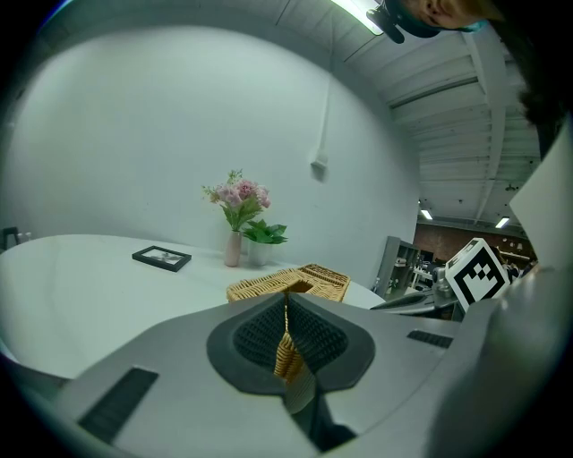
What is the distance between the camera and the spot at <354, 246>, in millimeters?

About 1054 mm.

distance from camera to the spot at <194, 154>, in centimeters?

About 49.9 cm.

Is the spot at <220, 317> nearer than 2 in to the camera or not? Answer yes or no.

No.

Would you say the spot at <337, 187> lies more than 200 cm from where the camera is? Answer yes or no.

No.

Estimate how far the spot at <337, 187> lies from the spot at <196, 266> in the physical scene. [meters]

About 0.918 m.

